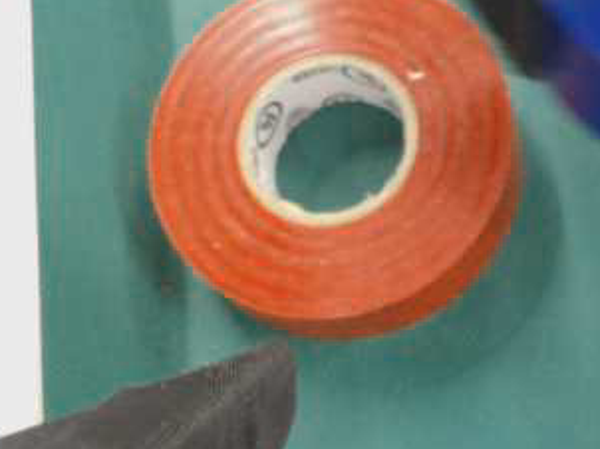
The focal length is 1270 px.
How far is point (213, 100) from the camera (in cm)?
25.5
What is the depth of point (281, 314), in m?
0.243
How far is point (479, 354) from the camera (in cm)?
25.5
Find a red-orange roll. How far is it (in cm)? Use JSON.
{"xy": [316, 40], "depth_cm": 25.6}
